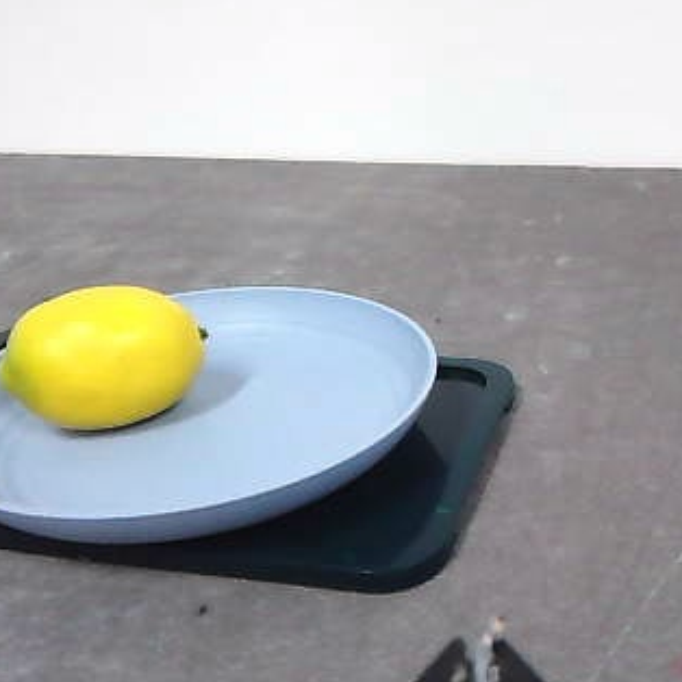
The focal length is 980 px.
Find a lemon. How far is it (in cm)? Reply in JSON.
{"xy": [100, 357], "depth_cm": 38.3}
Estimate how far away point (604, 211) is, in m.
0.653
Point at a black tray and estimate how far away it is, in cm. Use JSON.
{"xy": [381, 533], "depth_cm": 35.1}
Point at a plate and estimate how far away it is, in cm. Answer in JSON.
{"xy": [313, 381], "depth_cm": 43.9}
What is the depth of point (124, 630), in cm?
32.1
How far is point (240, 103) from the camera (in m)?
0.771
